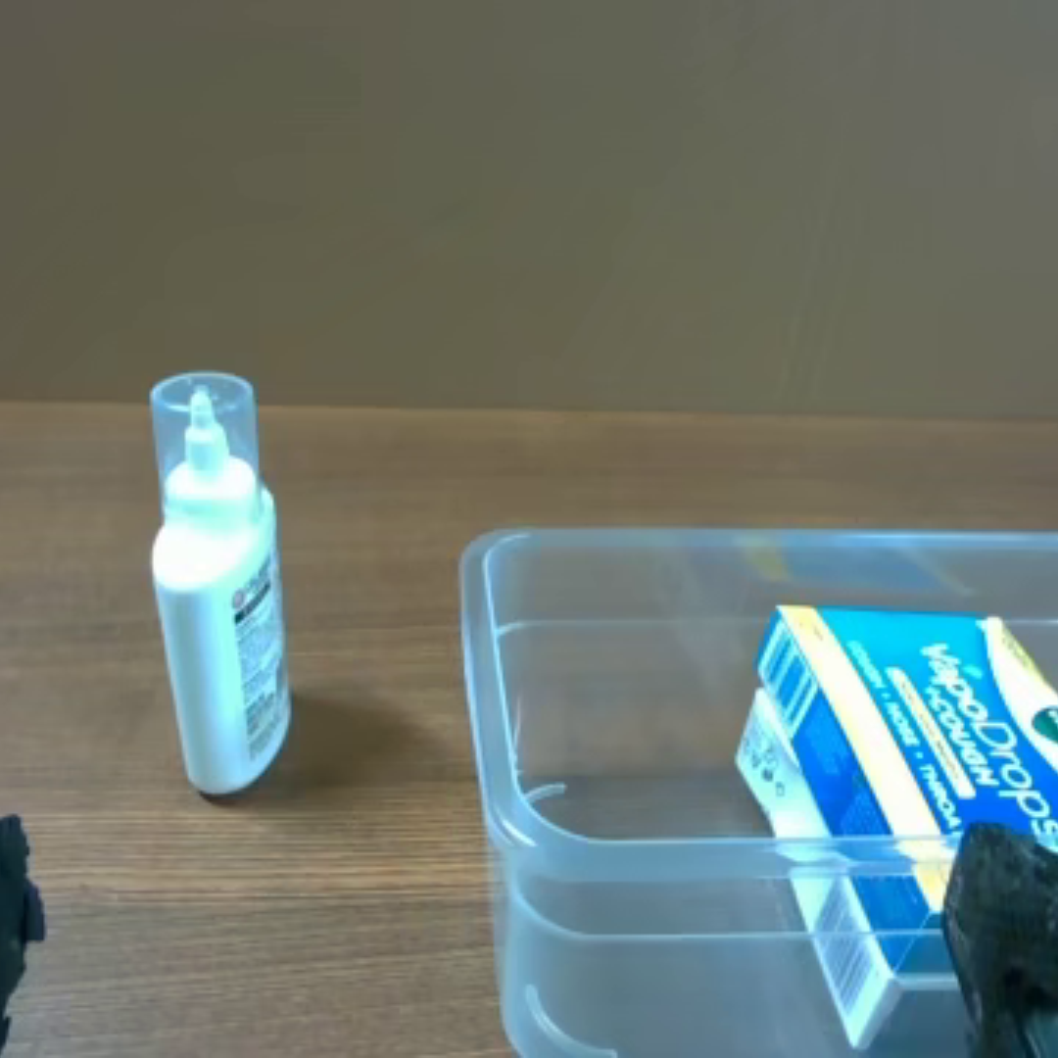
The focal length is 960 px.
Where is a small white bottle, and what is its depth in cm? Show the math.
Location: (216, 545)
Edge pixels: (157, 588), (277, 579)
Span in the image = √((277 - 157)² + (588 - 579)²) = 120 px
Real span ≈ 3.7 cm
Depth = focal length · real span / span in the image = 960 · 3.7 / 120 = 29.6 cm
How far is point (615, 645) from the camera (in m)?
0.318
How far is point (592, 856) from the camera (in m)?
0.199
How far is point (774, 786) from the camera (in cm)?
30.4
